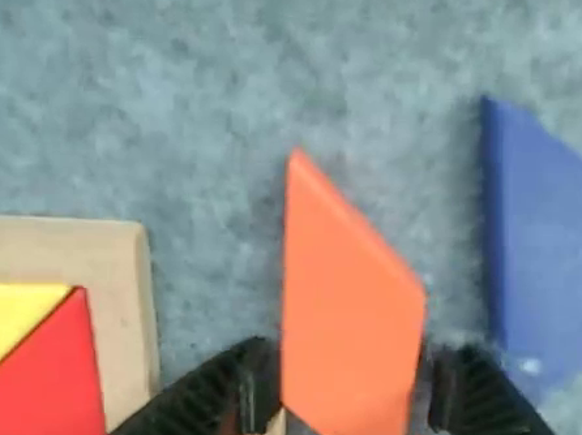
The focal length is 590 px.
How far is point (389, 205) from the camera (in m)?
0.107
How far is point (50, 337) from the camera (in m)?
0.109
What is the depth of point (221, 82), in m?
0.100
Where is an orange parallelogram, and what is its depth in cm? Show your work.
Position in the image: (354, 301)
Edge pixels: (282, 321), (422, 323)
Size in pixels = sqrt((422 - 282)**2 + (323 - 321)**2) = 140 px
Real size ~ 2.5 cm
Depth = focal length * real size / size in pixels = 590 * 2.5 / 140 = 10.5 cm
